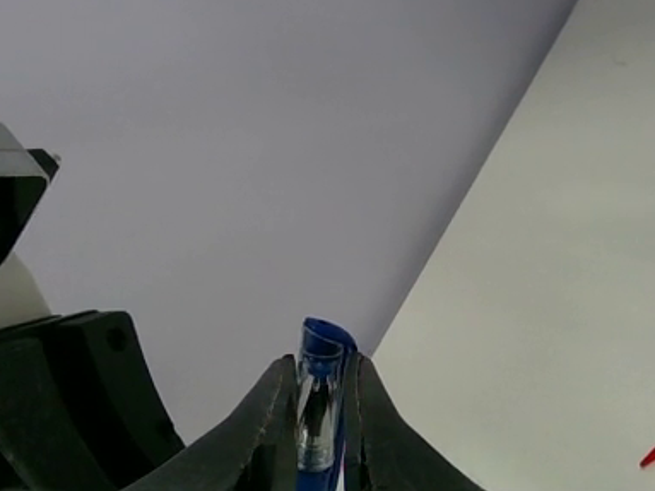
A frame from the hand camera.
What's the camera's distance to point (322, 93)? Answer in mm. Answer: Approx. 648 mm.
depth of point (500, 322)
Answer in mm. Answer: Approx. 511 mm.
So how far away from us is point (430, 175) in this picture? Answer in mm. Answer: Approx. 690 mm.
Compared with point (57, 117), is point (358, 170) farther from the camera? Answer: Yep.
